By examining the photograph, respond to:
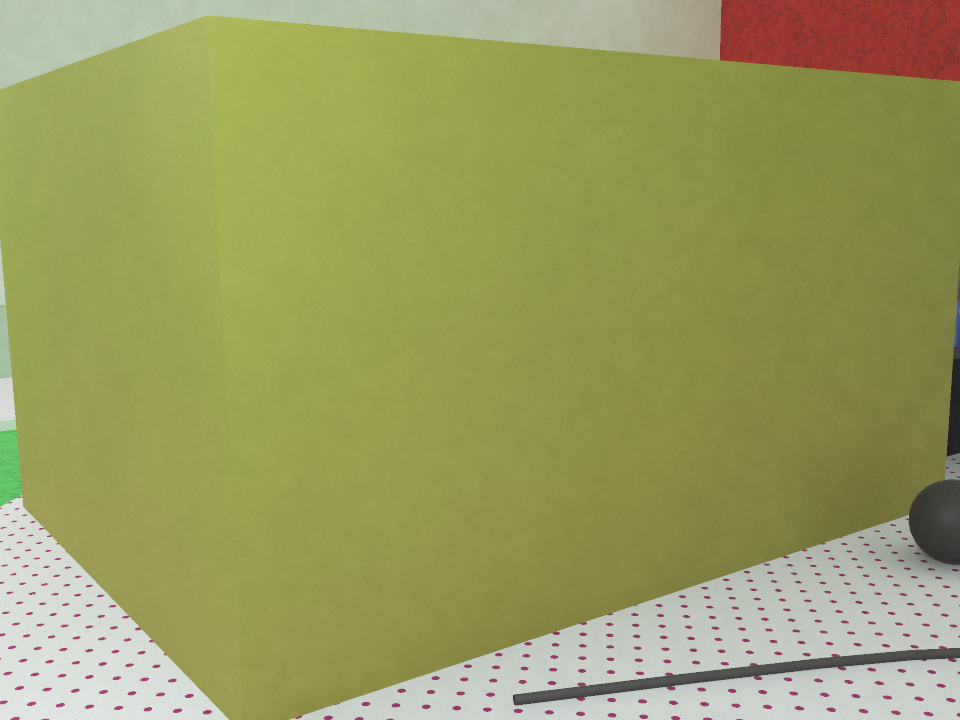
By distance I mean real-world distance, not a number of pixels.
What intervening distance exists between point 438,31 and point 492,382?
433.0 cm

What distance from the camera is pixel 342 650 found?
35.0 centimetres

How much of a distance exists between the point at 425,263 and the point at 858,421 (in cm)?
26.3

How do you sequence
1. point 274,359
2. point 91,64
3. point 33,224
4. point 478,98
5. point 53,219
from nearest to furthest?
1. point 274,359
2. point 478,98
3. point 91,64
4. point 53,219
5. point 33,224

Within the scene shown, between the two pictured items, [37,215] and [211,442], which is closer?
[211,442]

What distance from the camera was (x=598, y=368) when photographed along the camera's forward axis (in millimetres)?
402

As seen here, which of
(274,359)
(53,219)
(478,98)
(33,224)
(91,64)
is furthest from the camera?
(33,224)

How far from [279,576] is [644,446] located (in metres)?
0.162

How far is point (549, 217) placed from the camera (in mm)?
378

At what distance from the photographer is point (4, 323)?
3.734 m

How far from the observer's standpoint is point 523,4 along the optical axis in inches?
183.53

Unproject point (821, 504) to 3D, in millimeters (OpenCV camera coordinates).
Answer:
(163, 69, 498)

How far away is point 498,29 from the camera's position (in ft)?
15.135

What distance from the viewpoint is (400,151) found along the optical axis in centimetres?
33.9

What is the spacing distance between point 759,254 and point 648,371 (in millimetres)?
78

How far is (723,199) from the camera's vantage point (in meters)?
0.431

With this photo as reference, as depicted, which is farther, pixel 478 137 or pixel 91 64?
pixel 91 64

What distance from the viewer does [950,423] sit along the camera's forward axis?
0.655 metres

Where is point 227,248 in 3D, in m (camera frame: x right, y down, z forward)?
(-0.075, -0.033, 0.309)

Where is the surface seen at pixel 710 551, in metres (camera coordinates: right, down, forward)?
(0.100, 0.083, 0.455)

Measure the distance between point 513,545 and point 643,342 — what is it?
0.314ft

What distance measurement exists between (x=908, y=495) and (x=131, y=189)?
0.407 metres

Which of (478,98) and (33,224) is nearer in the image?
(478,98)
